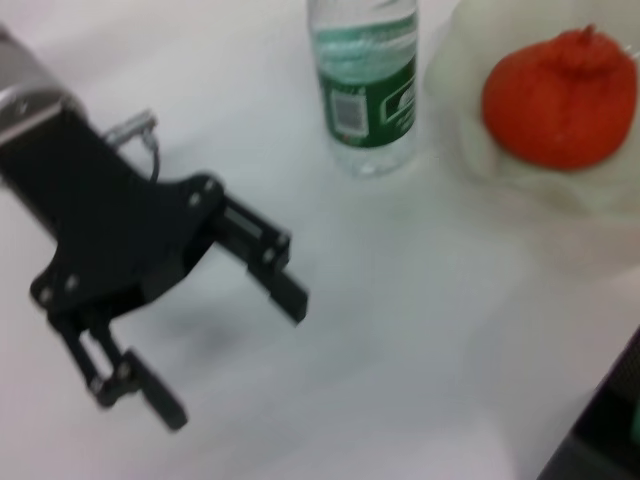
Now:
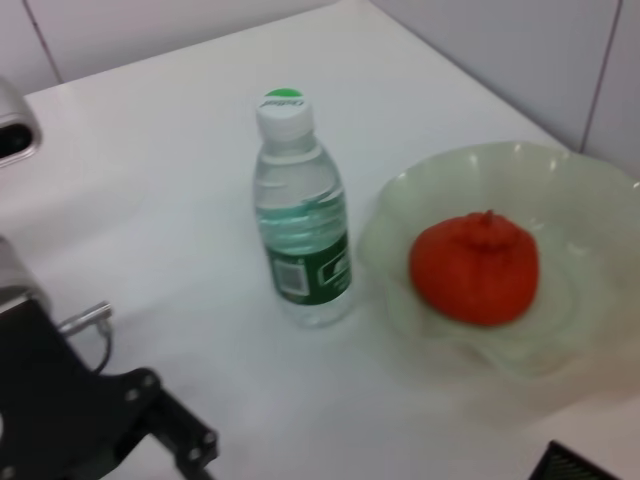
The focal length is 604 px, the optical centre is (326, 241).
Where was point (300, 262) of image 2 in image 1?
[361, 92]
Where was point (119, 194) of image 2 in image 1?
[146, 32]
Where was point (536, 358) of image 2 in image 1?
[628, 203]
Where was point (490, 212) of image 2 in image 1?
[590, 28]
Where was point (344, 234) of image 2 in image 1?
[413, 59]
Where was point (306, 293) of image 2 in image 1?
[365, 132]
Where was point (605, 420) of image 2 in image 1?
out of view
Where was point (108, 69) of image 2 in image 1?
out of view
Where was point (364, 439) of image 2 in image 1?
[431, 289]
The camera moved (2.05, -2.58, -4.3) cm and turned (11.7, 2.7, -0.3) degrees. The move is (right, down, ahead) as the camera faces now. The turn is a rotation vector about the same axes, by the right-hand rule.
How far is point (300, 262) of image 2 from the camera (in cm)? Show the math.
Same point in image 1: (361, 92)
Lens distortion: small
With the camera's turn undone = (361, 92) rotated by (-11.7, -2.7, 0.3) degrees = (332, 219)
Parallax in y = 219 - 262 = -43 px
Pixels from centre = 219 - 241 = -22 px
Depth = (focal length · move down - pixels from centre · move ahead) / parallax = (604 · (-2.58) - (-22) · (-4.3)) / (-43) = (-1558.32 - 94.6) / (-43) = -1652.92 / (-43) = 38.4 cm
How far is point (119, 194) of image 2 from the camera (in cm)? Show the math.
Same point in image 1: (146, 32)
Lens distortion: small
With the camera's turn undone = (146, 32) rotated by (-11.7, -2.7, 0.3) degrees = (125, 160)
Parallax in y = 160 - 194 = -34 px
Pixels from centre = 160 - 241 = -81 px
Depth = (focal length · move down - pixels from centre · move ahead) / parallax = (604 · (-2.58) - (-81) · (-4.3)) / (-34) = (-1558.32 - 348.3) / (-34) = -1906.62 / (-34) = 56.1 cm
